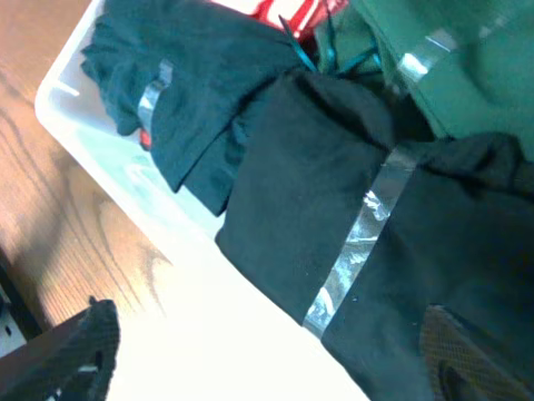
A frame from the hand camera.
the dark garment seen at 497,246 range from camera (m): 0.150
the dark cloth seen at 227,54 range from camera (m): 0.219
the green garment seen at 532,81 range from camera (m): 0.153
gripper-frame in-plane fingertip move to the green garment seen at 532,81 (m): right by 0.112, up by 0.053
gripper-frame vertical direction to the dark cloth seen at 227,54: up
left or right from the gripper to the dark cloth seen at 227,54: left
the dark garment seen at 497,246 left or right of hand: right
